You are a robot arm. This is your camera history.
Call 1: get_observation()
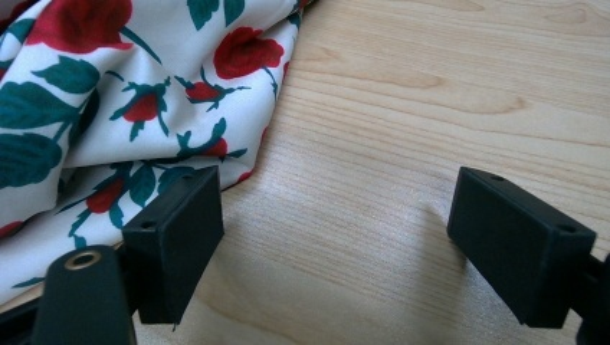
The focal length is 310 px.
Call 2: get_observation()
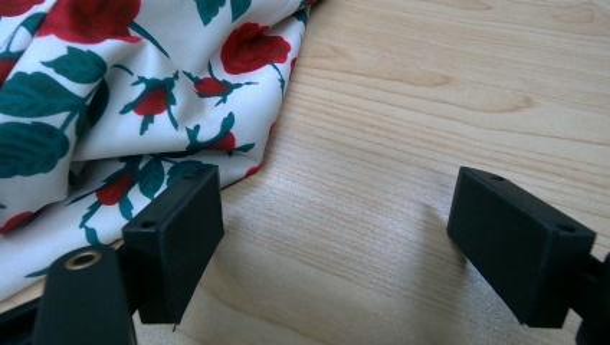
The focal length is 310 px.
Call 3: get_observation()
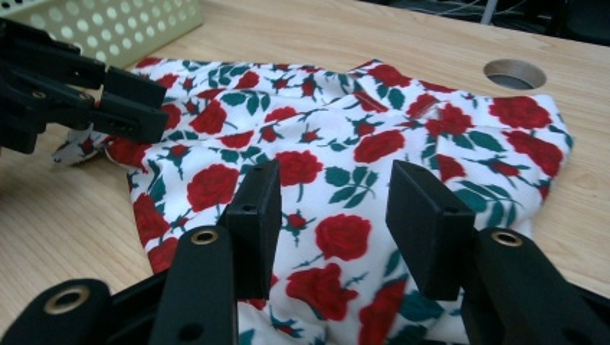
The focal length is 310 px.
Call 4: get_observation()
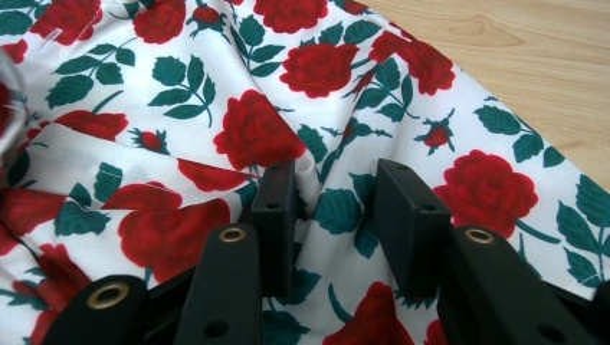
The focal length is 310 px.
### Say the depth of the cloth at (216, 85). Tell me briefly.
Estimated at 13.0 centimetres.

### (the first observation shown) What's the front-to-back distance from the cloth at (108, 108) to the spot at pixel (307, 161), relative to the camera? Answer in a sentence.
Depth difference is 2.3 centimetres.

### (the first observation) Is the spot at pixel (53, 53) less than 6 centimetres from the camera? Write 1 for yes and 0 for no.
0

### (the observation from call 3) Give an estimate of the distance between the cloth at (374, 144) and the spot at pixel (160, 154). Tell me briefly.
Roughly 13.5 centimetres.

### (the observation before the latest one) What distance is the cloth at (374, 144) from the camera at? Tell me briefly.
Depth: 20.4 centimetres.

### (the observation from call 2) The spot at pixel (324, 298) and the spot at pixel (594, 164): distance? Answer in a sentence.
The distance is about 11.1 centimetres.

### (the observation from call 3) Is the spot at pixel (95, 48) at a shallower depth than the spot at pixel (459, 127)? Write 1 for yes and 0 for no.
0

